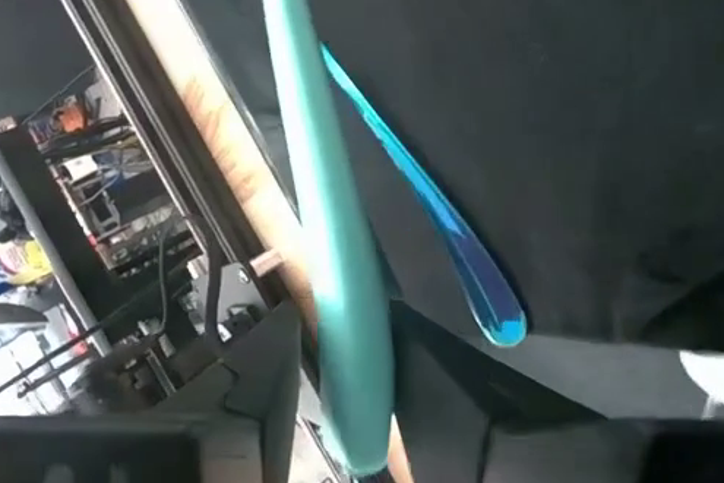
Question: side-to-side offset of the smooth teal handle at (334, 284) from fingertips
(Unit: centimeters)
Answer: For the smooth teal handle at (334, 284): 0.3 cm left.

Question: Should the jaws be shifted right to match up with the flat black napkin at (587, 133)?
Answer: Yes.

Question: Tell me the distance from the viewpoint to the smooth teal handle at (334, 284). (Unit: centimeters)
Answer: Its depth is about 9.2 cm.

